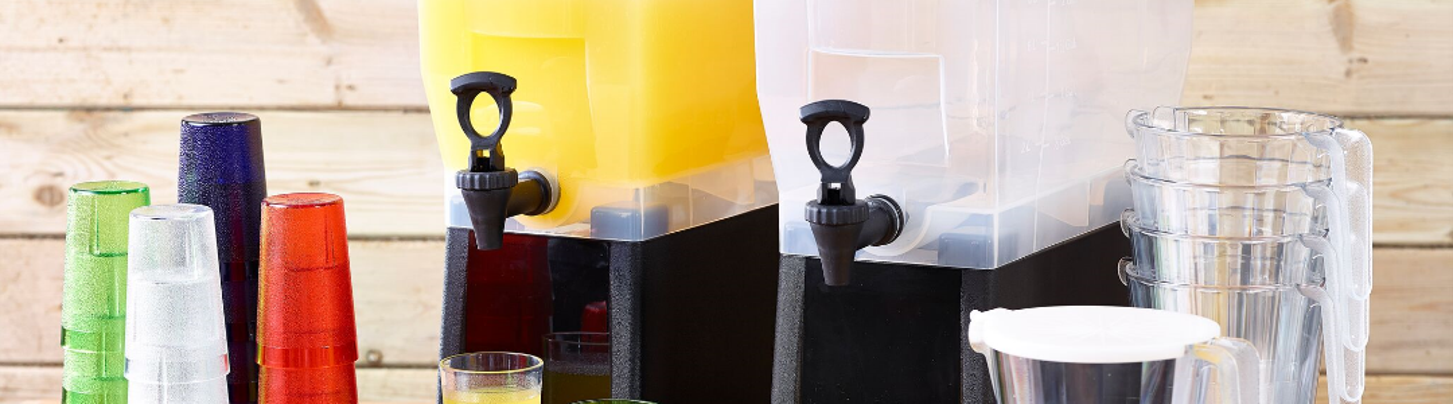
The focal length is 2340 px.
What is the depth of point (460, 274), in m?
1.559
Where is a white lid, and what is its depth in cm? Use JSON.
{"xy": [1089, 334], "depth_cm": 124.1}
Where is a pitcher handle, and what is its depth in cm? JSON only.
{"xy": [1354, 202], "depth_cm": 136.8}
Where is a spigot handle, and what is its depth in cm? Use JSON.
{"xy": [854, 135], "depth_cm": 135.2}
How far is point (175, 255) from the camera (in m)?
1.436
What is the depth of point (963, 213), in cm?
141.1
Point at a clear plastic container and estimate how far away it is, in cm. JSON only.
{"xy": [1230, 206], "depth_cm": 138.5}
